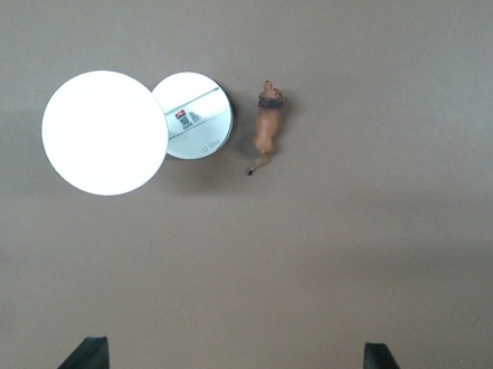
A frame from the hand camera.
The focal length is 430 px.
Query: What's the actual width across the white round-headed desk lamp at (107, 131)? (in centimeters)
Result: 10.1 cm.
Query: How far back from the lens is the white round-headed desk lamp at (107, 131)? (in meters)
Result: 0.411 m.
